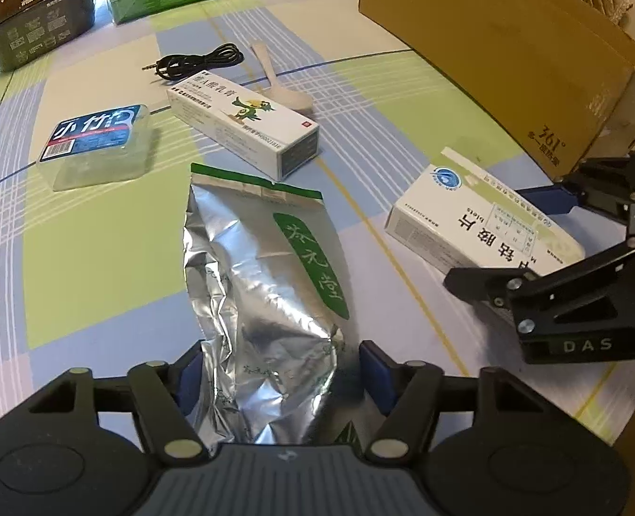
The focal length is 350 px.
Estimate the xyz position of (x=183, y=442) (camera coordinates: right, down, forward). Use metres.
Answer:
(-0.026, 0.037, 0.060)

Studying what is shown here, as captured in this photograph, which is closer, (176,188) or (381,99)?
(176,188)

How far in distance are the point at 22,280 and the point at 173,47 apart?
28.7 centimetres

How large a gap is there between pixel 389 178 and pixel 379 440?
19.3 centimetres

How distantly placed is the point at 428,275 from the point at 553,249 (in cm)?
8.3

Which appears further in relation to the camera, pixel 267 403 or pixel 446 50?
pixel 446 50

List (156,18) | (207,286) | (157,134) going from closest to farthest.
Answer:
(207,286) < (157,134) < (156,18)

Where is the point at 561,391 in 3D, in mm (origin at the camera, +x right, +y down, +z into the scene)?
(146, 77, 162)

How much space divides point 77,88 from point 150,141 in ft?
0.522

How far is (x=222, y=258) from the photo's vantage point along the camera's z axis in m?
0.139

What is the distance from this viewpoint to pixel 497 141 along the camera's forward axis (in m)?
0.267

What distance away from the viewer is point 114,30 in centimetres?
34.3

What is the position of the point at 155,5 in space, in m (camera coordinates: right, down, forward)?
(-0.212, -0.349, 0.356)

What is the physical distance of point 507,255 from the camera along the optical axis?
0.175m

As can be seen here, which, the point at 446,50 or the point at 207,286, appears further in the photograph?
the point at 446,50

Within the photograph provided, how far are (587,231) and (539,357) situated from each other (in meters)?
0.184

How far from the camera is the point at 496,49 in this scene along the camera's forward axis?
23.6 cm

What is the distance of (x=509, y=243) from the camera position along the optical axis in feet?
0.588

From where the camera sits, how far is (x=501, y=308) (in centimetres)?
16.0

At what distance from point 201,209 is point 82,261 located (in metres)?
0.100

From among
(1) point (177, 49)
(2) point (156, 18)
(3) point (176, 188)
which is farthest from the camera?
(2) point (156, 18)

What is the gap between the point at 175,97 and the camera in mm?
237

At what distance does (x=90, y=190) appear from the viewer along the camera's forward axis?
21.1cm
